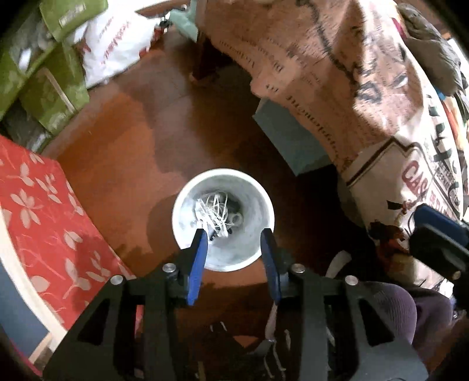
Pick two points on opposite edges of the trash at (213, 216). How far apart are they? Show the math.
Physical size ≈ 11.8 cm
Endpoints: (197, 220), (239, 210)
Apparent size = √((239 − 197)² + (220 − 210)²) = 43 px
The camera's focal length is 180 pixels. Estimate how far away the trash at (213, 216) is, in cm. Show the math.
Distance = focal length × physical size / apparent size = 180 × 11.8 / 43 = 49.4 cm
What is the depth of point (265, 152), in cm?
54.8
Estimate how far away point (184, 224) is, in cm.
37.7
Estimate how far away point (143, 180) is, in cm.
45.3
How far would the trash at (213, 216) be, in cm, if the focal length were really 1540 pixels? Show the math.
Distance = focal length × physical size / apparent size = 1540 × 11.8 / 43 = 422.6 cm
